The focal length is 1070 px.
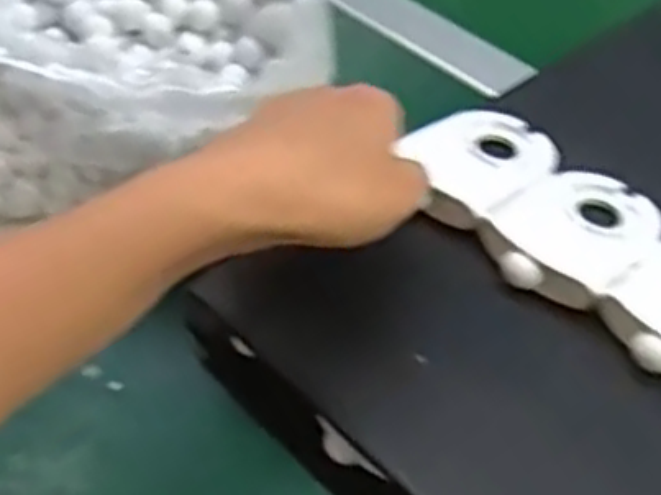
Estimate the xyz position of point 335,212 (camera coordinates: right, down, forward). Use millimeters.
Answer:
(2, -13, 372)

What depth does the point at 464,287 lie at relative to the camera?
1.497ft

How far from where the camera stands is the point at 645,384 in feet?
1.40

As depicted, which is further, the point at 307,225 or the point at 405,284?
the point at 405,284

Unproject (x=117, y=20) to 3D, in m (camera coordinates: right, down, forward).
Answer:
(-0.102, -0.108, 0.496)

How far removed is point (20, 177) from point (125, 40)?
8.4 centimetres

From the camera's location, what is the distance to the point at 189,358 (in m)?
0.46

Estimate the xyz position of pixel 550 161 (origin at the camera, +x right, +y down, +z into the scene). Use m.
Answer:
(0.105, -0.042, 0.513)

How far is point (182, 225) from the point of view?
0.34 m

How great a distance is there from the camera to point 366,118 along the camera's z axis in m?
0.39

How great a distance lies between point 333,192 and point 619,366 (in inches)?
5.70

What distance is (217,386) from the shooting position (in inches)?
17.73

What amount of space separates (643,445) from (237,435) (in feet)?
0.51

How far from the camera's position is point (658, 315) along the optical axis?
43.6 cm

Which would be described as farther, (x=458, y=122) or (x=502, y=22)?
(x=502, y=22)

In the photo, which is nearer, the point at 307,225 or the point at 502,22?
the point at 307,225

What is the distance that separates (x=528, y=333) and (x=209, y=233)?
0.512 ft

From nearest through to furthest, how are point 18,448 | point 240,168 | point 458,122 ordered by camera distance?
point 240,168 < point 18,448 < point 458,122

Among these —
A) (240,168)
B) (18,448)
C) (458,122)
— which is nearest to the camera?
(240,168)

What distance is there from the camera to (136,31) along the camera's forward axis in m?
0.51

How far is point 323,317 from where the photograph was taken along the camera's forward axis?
44.8 cm

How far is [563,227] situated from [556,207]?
0.01 meters

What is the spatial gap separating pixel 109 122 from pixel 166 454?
5.43 inches
